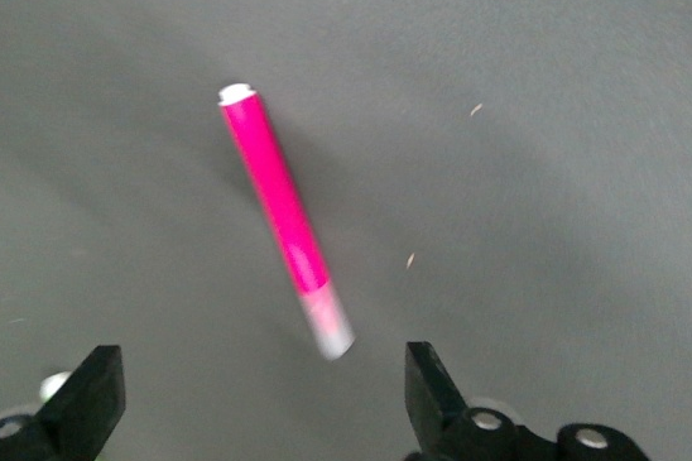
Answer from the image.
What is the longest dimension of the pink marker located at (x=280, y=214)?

5.6 in

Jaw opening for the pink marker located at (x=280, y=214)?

0.7 in

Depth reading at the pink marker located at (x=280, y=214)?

8.5 in

